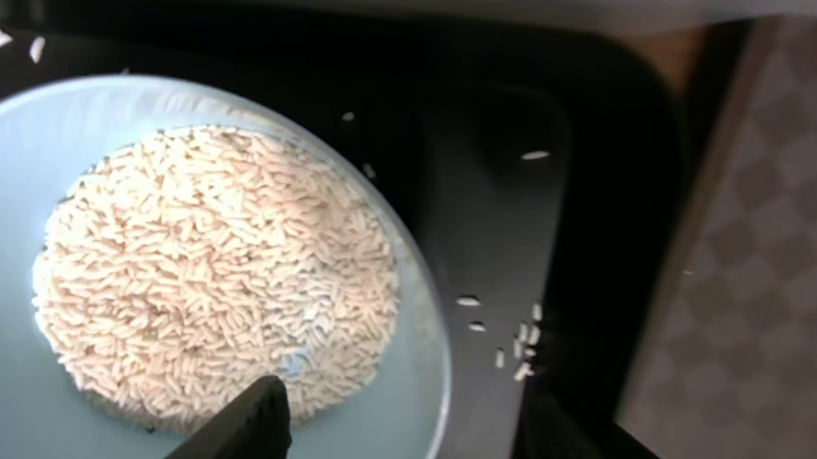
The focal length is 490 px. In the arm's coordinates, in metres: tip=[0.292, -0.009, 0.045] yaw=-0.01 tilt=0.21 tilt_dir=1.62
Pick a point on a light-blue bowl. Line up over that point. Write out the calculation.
Light-blue bowl: at (21, 443)
Going straight down, the gripper lands at: (405, 313)
Error right in the picture ≈ -0.097 m
Error up in the picture ≈ -0.029 m
Picture right, in the arm's axes = (cos(yaw), sin(yaw)) = (cos(-0.01), sin(-0.01)) = (1.000, -0.010)
Picture up, in the arm's axes = (-sin(yaw), cos(yaw)) = (0.010, 1.000)
Move = error right * picture right + error up * picture up = -0.097 * (1.000, -0.010) + (-0.029) * (0.010, 1.000) = (-0.097, -0.028) m
New position = tip + move = (0.292, -0.009) + (-0.097, -0.028) = (0.195, -0.037) m
Distance to move = sqrt((-0.097)^2 + (-0.028)^2) = 0.101 m
Lined up before the move (within 0.02 m)? 0.101 >= 0.02, so no
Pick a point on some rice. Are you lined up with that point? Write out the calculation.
Rice: at (216, 277)
Going straight down, the gripper lands at: (405, 313)
Error right in the picture ≈ -0.052 m
Error up in the picture ≈ 0.008 m
Picture right, in the arm's axes = (cos(yaw), sin(yaw)) = (cos(-0.01), sin(-0.01)) = (1.000, -0.010)
Picture up, in the arm's axes = (-sin(yaw), cos(yaw)) = (0.010, 1.000)
Move = error right * picture right + error up * picture up = -0.052 * (1.000, -0.010) + 0.008 * (0.010, 1.000) = (-0.052, 0.009) m
New position = tip + move = (0.292, -0.009) + (-0.052, 0.009) = (0.240, 0.000) m
Distance to move = sqrt((-0.052)^2 + 0.009^2) = 0.053 m
Lined up (within 0.02 m)? 0.053 >= 0.02, so no
